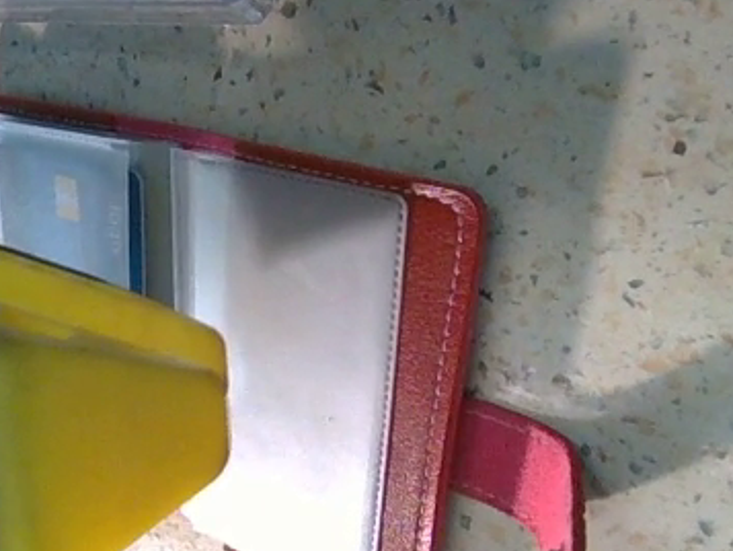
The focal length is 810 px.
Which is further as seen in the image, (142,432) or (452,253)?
(452,253)

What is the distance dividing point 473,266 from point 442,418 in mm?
30

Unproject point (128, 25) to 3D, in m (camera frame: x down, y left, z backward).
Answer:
(-0.058, 0.055, -0.184)

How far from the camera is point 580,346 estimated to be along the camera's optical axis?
0.471 feet

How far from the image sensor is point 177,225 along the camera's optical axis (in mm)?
178

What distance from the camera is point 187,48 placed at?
17.6 cm

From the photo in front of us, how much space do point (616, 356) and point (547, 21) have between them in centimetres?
5.6

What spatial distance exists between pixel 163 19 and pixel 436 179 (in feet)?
0.246

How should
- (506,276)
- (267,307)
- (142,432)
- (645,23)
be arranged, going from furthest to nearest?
(267,307), (506,276), (645,23), (142,432)

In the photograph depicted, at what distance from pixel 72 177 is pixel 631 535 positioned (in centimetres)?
14.3

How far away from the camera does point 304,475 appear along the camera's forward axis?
17.4 cm

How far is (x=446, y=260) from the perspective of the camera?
143 mm

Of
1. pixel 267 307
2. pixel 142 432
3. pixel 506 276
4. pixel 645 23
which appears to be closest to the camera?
pixel 142 432

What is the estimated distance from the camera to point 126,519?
0.097m

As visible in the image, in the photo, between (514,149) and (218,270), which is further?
(218,270)

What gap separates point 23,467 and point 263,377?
91mm

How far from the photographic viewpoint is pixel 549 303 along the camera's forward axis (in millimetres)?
145

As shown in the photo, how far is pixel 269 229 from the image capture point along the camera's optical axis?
6.47 inches

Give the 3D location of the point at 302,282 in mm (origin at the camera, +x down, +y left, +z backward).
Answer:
(2, 13, -163)

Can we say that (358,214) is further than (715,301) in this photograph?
Yes

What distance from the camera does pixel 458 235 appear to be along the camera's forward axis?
5.58 inches

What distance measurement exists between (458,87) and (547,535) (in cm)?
8.4

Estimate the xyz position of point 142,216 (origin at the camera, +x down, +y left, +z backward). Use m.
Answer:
(-0.013, 0.051, -0.181)
